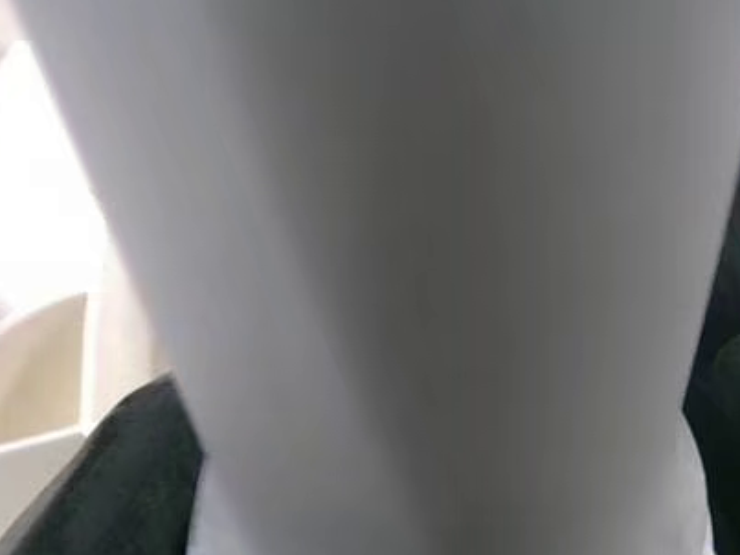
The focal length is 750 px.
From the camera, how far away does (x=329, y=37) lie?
4.0 centimetres

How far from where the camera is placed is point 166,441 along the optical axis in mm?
70

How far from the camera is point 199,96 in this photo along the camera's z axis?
0.146 feet

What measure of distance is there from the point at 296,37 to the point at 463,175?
12 millimetres

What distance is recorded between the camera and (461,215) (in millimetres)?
42

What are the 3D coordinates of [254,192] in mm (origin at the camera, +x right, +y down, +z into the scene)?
(-7, -5, 46)

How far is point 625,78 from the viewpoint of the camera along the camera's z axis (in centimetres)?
4.2

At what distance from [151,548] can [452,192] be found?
0.041m

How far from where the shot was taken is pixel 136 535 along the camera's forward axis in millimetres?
62

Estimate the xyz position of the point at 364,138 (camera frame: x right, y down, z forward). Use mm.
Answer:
(0, -8, 41)

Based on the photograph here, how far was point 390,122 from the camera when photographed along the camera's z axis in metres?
0.041

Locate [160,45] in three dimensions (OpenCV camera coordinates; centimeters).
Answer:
(-1.2, -1.3, 4.4)

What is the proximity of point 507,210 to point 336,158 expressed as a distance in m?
0.010

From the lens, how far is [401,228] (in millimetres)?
43

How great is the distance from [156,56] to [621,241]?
0.099ft

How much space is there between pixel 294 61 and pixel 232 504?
39mm

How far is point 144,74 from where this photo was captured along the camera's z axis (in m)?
0.046
